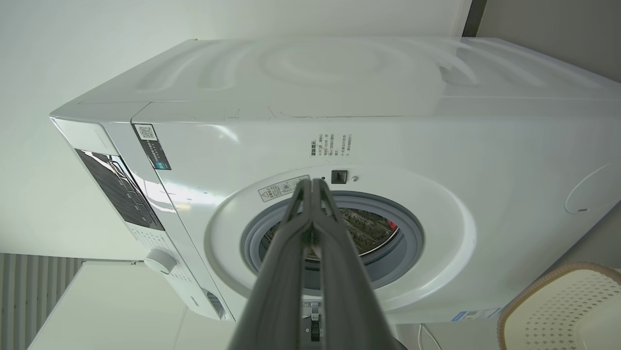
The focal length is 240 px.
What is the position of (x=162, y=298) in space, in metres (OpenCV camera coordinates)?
(-0.734, 0.627, 1.178)

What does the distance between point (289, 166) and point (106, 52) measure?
835mm

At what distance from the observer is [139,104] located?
297 mm

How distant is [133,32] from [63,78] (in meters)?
0.324

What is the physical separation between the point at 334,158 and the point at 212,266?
340 mm

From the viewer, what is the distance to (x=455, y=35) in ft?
2.416

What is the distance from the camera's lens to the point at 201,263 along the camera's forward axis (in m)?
0.453

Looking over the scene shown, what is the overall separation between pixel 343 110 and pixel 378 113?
3.9cm

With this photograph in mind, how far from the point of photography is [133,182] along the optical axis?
1.061 ft

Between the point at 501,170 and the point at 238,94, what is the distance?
1.180ft

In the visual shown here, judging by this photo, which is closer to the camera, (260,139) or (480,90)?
(260,139)

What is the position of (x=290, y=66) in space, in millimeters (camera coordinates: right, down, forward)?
(-32, -187, 422)

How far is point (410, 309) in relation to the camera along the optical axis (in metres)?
0.580

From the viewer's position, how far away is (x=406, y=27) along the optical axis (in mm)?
733

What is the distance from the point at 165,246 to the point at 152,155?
215 mm

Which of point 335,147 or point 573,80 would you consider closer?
point 335,147

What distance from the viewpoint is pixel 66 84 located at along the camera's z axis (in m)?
0.781

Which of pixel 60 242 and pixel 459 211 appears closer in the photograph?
pixel 459 211

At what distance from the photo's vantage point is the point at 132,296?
1.190 m

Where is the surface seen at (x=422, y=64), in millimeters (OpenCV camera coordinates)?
(204, -194, 424)

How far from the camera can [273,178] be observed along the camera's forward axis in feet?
1.104

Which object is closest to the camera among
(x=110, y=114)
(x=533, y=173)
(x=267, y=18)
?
(x=110, y=114)

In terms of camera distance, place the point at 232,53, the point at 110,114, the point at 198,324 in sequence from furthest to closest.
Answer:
the point at 198,324, the point at 232,53, the point at 110,114
